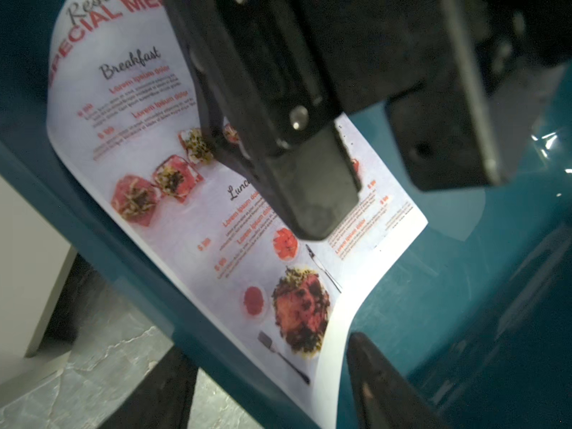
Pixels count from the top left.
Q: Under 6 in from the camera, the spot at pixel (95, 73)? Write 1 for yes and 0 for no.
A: 1
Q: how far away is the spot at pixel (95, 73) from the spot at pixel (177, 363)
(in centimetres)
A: About 11.7 cm.
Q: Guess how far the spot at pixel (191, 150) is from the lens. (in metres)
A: Around 0.111 m.
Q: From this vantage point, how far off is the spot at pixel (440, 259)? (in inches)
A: That's 6.8 in.
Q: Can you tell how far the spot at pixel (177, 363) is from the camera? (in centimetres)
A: Close to 7.5 cm.
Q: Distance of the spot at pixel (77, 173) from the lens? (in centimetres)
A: Roughly 9.0 cm.
